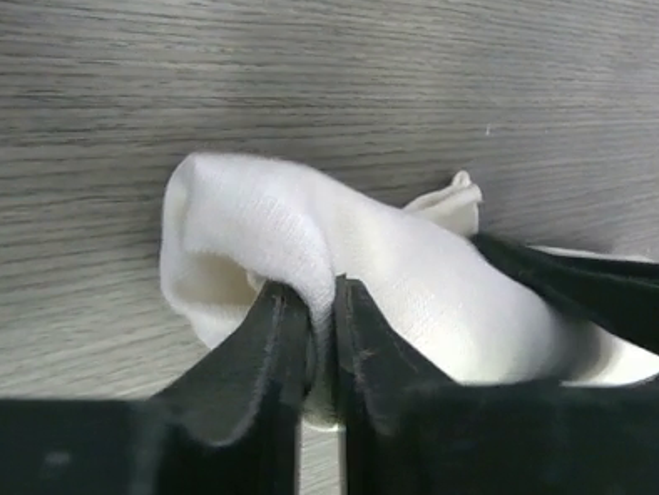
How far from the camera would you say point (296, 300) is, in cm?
About 12.2 centimetres.

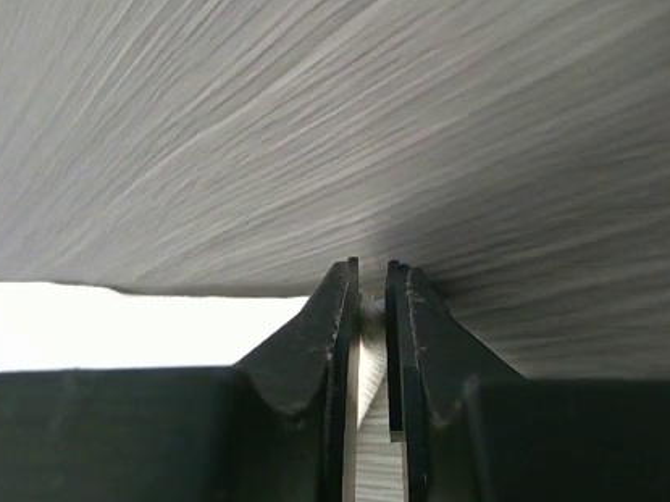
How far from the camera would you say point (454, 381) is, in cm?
About 7.9 centimetres.

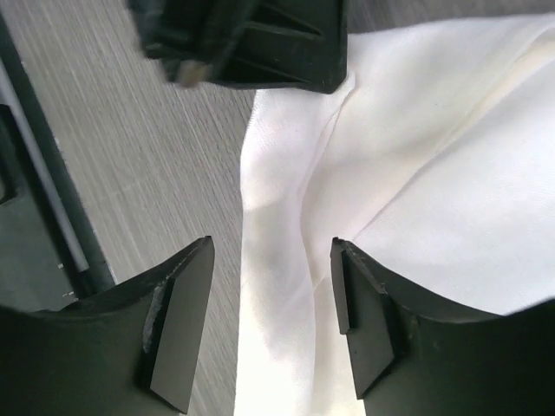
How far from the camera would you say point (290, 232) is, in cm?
About 18.4 centimetres.

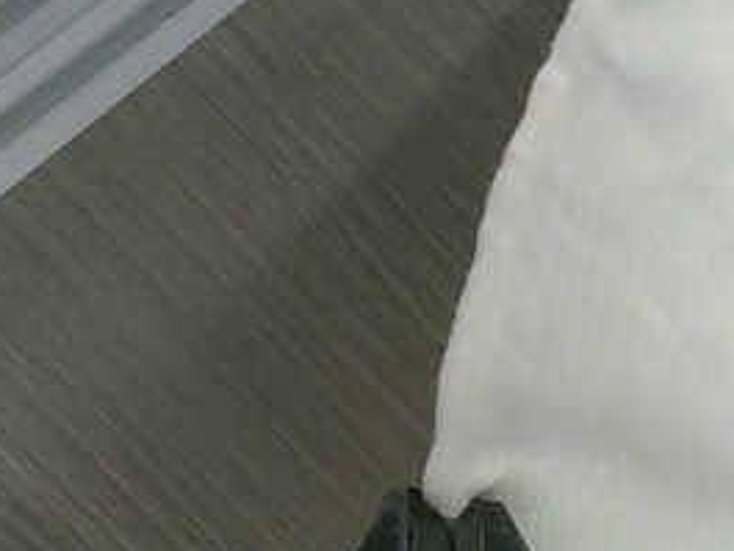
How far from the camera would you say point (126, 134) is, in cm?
About 35.1 centimetres.

